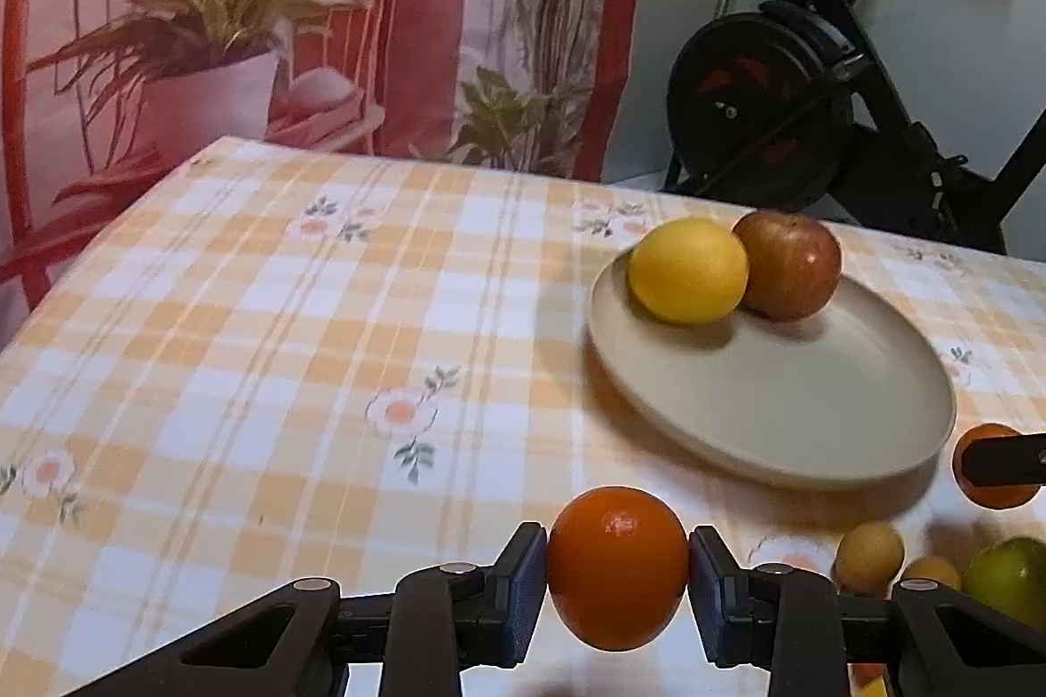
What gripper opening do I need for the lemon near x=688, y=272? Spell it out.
six centimetres
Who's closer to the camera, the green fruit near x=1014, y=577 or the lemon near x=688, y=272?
the green fruit
